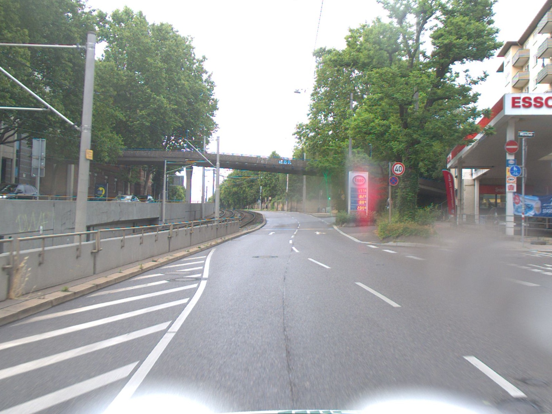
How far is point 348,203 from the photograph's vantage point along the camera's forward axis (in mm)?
51900

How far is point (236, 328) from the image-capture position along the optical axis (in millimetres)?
7227

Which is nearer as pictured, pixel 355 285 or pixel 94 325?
pixel 94 325

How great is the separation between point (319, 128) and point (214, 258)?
1799 inches

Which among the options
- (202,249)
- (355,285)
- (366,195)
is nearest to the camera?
(355,285)

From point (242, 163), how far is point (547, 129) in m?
35.8

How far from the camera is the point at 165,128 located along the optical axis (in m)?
72.9

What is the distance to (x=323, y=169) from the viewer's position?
174 ft

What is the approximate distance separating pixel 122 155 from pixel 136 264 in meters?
45.1

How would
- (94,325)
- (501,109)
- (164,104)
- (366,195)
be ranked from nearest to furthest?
1. (94,325)
2. (501,109)
3. (366,195)
4. (164,104)

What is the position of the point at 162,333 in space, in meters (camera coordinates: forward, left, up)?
(6.85, 1.38, -1.47)

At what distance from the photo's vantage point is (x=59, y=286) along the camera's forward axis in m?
10.2

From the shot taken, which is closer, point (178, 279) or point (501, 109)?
point (178, 279)

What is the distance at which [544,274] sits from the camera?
12.3 metres

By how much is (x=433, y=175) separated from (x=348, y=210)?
53.1 feet

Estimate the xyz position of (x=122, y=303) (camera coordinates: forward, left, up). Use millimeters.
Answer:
(9326, 2542, -1518)

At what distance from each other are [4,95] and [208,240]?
2292cm

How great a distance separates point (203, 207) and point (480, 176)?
1329 inches

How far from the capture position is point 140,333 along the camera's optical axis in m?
6.98

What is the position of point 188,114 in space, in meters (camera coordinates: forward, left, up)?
(77.50, 12.15, 12.22)

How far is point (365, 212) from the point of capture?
166 ft

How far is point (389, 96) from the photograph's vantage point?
76.7 ft

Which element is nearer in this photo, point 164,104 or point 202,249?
point 202,249
